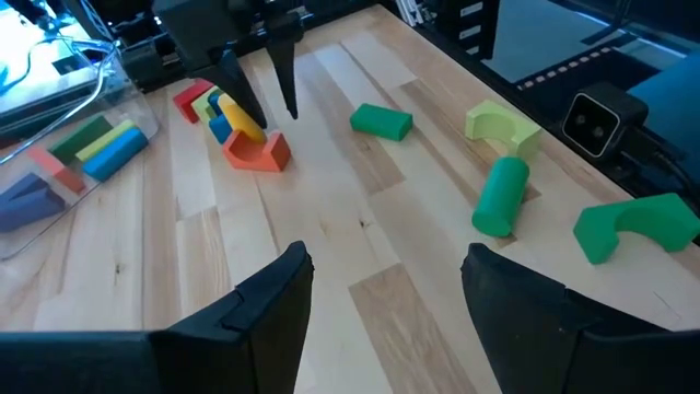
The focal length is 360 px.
At full length, the green block @ (383, 122) measures close to 6 cm.
As for the green cylinder @ (494, 217) and the green block @ (383, 122), the farther away is the green block.
From the image, the width of the green block @ (383, 122) is estimated at 3 cm.
A grasp on the green cylinder @ (494, 217) requires a jaw opening of about 3 cm.
In the real scene, the green block @ (383, 122) and the green cylinder @ (494, 217) are separated by 16 cm, point to point.
The actual length of the green cylinder @ (494, 217) is close to 7 cm.
